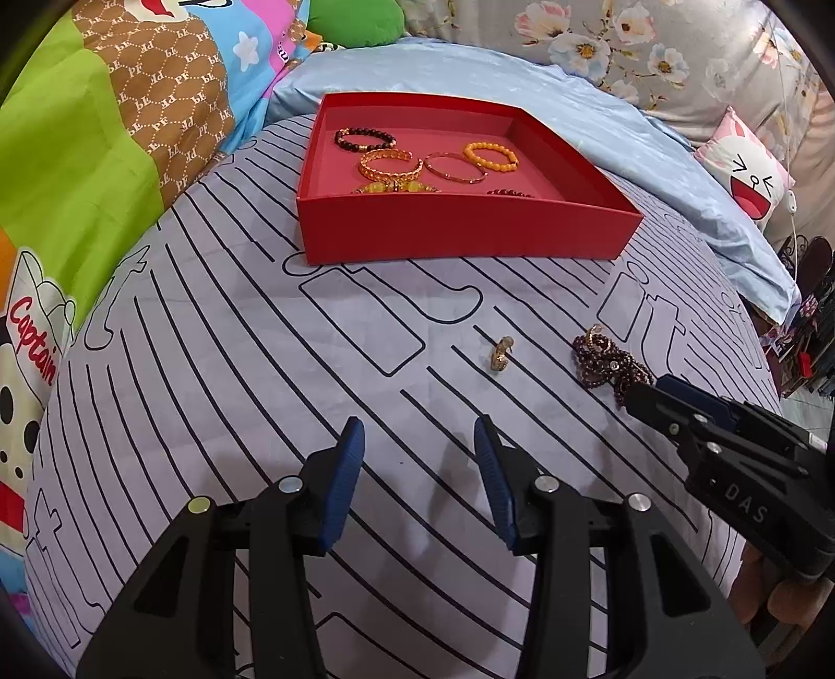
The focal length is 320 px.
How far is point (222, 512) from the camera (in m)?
0.067
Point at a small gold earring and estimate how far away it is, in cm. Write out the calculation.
Pixel: (500, 354)
Endpoints: (495, 371), (505, 336)
Span in pixels = sqrt((505 - 495)**2 + (371 - 336)**2) = 36 px
True span ~ 1.9 cm
Distance from the camera = focal length * true span / span in pixels = 320 * 1.9 / 36 = 16.9 cm
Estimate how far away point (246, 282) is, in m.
0.172
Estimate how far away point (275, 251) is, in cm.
18.8
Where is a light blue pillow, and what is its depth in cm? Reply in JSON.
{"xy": [599, 120], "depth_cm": 44.8}
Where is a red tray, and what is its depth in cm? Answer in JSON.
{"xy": [460, 241], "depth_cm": 18.8}
